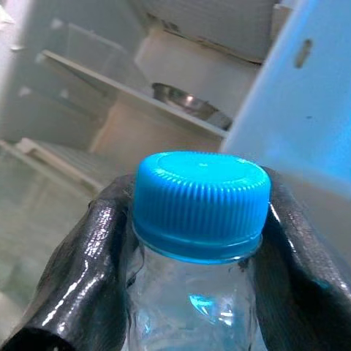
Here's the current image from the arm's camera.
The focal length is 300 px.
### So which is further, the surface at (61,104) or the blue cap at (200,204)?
The farther one is the surface at (61,104).

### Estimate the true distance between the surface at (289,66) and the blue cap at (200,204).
13.8 cm or so.

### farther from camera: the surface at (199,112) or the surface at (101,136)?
the surface at (101,136)

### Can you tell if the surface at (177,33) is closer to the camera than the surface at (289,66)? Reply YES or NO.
NO

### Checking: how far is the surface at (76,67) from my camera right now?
About 48.1 cm from the camera.

